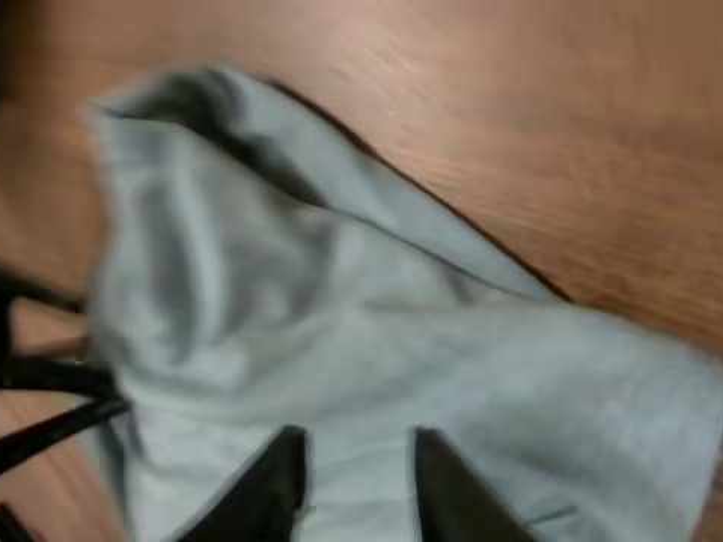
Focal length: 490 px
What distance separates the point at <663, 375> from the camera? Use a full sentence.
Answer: Along the camera's viewing axis, the point at <663, 375> is 0.117 m out.
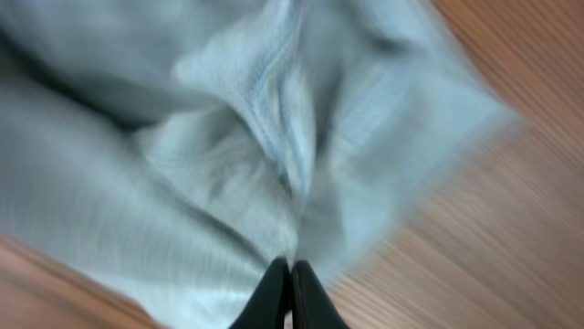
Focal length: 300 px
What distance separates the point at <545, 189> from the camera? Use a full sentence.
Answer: Along the camera's viewing axis, the point at <545, 189> is 0.158 m out.
